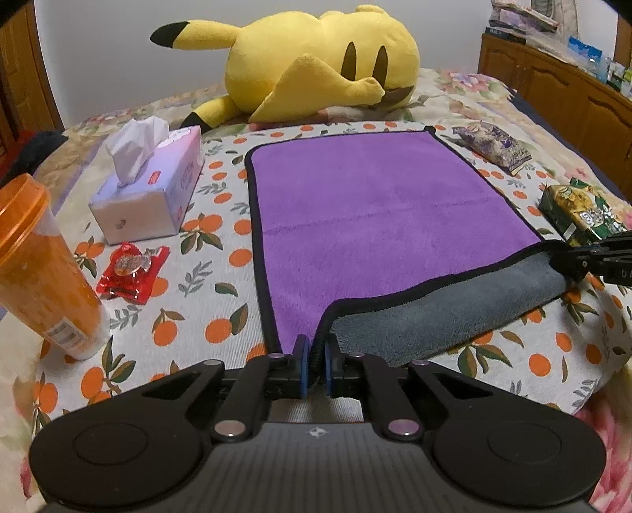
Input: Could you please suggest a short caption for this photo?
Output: A gripper handles a two-toned towel on an orange-print cloth.
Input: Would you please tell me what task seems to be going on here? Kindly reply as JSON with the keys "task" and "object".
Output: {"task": "folding or unfolding a cloth", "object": "purple and grey towel"}
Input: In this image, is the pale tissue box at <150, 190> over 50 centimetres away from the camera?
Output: no
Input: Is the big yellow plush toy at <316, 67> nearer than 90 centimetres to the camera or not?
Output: yes
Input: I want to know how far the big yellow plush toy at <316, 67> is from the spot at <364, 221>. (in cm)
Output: 28.0 centimetres
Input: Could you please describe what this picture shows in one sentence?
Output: A black robotic gripper reaches over a bed or table covered with patterned cloth, where a purple and grey towel lies among a tissue box, snack packets, an orange-lidded container and a yellow plush toy.
